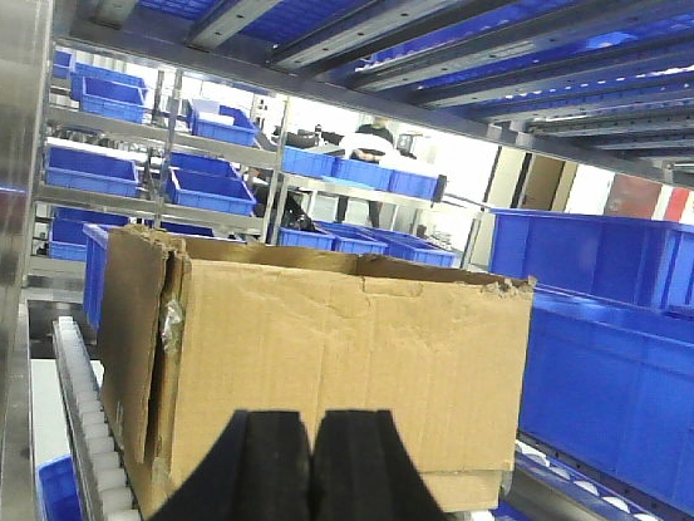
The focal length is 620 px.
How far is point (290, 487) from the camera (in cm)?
9.0
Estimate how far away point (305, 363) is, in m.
0.461
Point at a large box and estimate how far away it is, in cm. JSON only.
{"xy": [340, 340], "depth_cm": 47.0}
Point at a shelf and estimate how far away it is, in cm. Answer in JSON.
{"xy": [635, 491], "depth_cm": 67.4}
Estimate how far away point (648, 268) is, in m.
1.003
